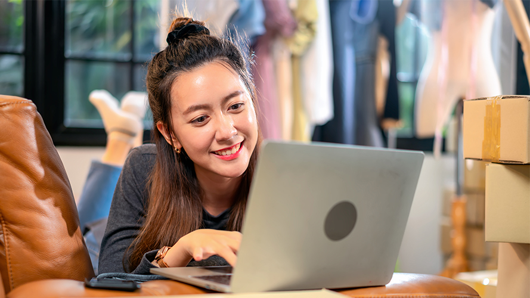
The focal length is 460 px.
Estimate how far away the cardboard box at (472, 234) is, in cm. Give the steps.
Opposite edges: (440, 239), (497, 244)
Real size ≈ 33.0 cm
Size in pixels = sqrt((497 - 440)^2 + (244 - 239)^2) = 57 px
Depth = focal length * real size / size in pixels = 460 * 33.0 / 57 = 266.3 cm
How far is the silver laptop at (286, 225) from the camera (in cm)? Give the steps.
Opposite edges: (150, 270), (389, 282)
Real size ≈ 34.0 cm
Size in pixels = sqrt((389 - 150)^2 + (282 - 270)^2) = 239 px
Depth = focal length * real size / size in pixels = 460 * 34.0 / 239 = 65.4 cm
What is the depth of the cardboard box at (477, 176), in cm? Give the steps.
Opposite edges: (475, 160), (475, 193)
Real size ≈ 19.2 cm
Size in pixels = 193 - 160 = 33 px
Depth = focal length * real size / size in pixels = 460 * 19.2 / 33 = 267.6 cm
